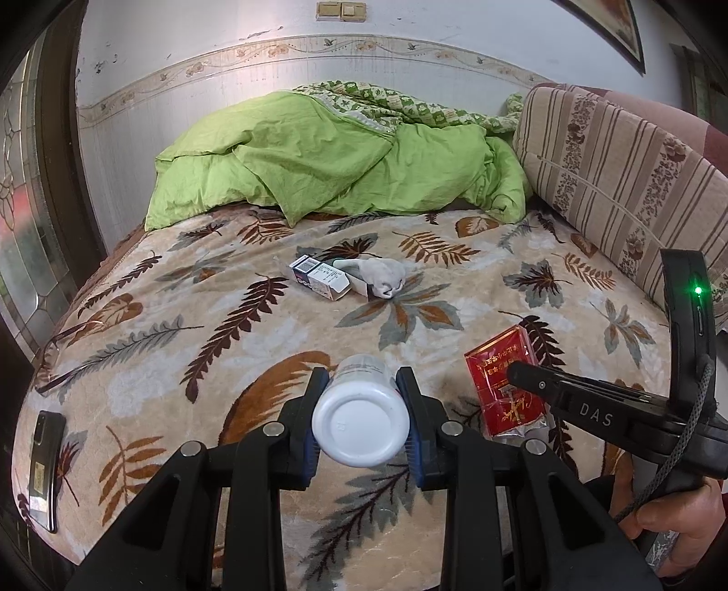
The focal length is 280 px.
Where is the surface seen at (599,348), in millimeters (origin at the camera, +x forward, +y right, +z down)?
(279, 324, 63)

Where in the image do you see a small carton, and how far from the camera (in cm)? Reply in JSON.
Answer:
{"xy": [321, 278], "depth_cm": 36.6}

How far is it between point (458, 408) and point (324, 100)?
30.41 inches

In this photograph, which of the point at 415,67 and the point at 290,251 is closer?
the point at 290,251

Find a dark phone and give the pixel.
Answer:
(43, 473)

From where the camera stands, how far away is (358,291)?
15.12 inches

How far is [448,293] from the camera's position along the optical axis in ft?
1.299

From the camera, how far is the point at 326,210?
625mm

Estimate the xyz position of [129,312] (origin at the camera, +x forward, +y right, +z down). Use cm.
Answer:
(34.1, -38.4, 1.5)

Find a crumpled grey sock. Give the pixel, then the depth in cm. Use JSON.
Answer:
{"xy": [385, 276], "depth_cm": 35.2}

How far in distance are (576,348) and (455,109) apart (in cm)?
80.1

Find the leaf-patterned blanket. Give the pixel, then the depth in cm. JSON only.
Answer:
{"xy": [255, 355], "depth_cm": 29.2}

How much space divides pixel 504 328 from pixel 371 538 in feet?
0.948

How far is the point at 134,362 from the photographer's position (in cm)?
26.2

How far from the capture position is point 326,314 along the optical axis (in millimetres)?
358

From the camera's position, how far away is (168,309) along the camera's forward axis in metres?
0.349

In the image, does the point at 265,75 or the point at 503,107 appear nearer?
the point at 265,75

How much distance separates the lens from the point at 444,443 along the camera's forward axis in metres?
0.072

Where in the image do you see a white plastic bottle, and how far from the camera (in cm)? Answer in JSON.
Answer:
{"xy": [361, 414], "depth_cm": 7.6}

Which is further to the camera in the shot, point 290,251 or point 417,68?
point 417,68

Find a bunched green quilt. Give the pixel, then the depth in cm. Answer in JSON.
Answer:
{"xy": [319, 155], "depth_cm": 57.2}

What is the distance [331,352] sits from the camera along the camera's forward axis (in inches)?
11.93

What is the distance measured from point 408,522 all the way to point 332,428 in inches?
6.13
